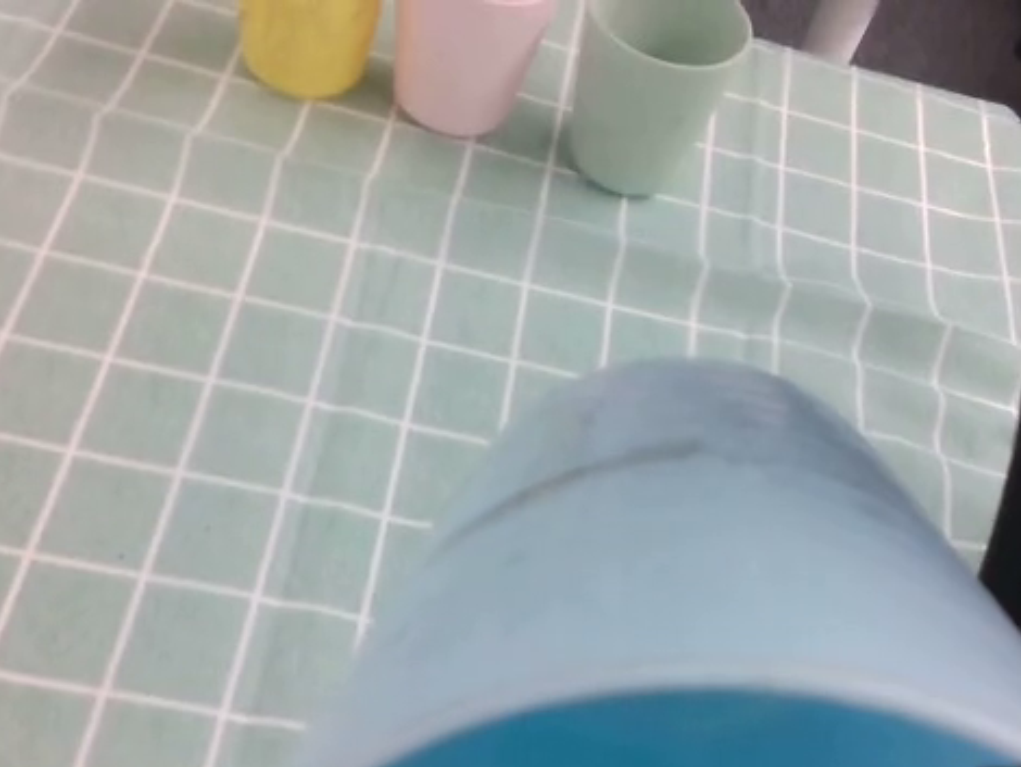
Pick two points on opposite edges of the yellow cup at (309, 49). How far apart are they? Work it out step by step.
Physical size ≈ 5.9 cm
Endpoints: (242, 49), (370, 49)
Size in the image = 370 − 242 = 128 px
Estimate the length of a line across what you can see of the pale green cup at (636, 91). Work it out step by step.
Physical size ≈ 6.6 cm
Endpoints: (576, 81), (715, 104)
Size in the image = √((715 − 576)² + (104 − 81)²) = 141 px
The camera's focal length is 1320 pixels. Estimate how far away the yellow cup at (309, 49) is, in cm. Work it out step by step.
Depth = focal length × physical size / size in the image = 1320 × 5.9 / 128 = 60.8 cm
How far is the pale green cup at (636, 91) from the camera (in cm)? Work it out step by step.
Depth = focal length × physical size / size in the image = 1320 × 6.6 / 141 = 61.8 cm
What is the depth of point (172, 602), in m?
0.47
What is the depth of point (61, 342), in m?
0.52
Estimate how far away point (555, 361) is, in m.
0.58
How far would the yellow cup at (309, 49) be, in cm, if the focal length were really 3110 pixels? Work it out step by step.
Depth = focal length × physical size / size in the image = 3110 × 5.9 / 128 = 143.4 cm
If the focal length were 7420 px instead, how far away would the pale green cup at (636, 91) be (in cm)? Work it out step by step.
Depth = focal length × physical size / size in the image = 7420 × 6.6 / 141 = 347.3 cm
